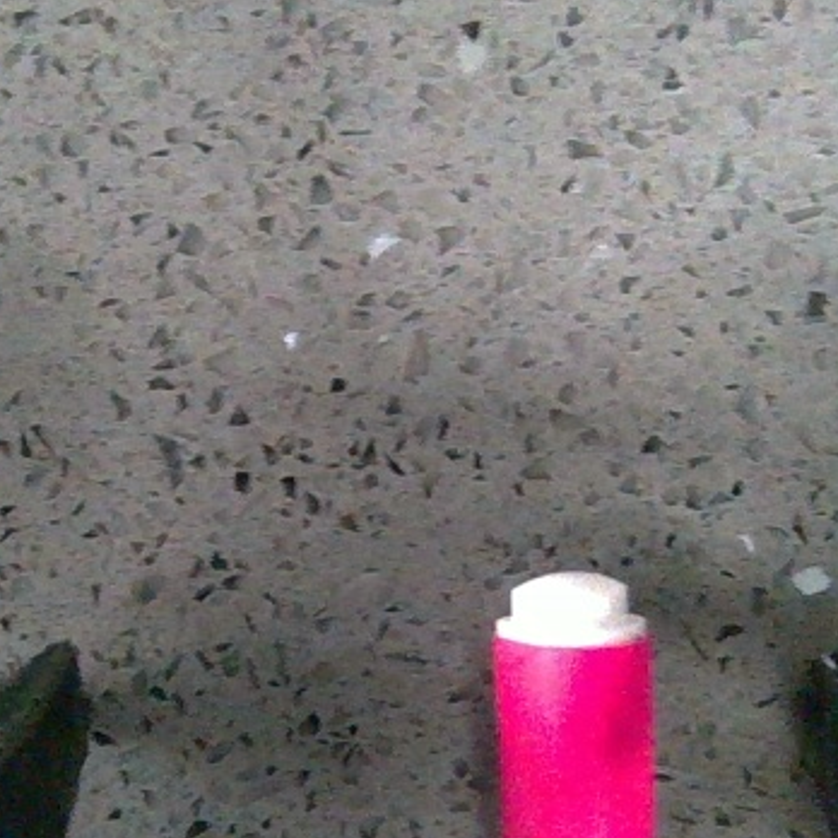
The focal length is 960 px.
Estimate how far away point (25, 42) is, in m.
0.11
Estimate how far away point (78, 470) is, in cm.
10.7
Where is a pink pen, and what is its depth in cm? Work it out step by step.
Position in the image: (571, 651)
Opposite edges: (503, 804), (654, 800)
Apparent size = √((654 - 503)² + (804 - 800)²) = 151 px
Actual size ≈ 1.5 cm
Distance from the camera = focal length × actual size / apparent size = 960 × 1.5 / 151 = 9.5 cm
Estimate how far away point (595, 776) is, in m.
0.09
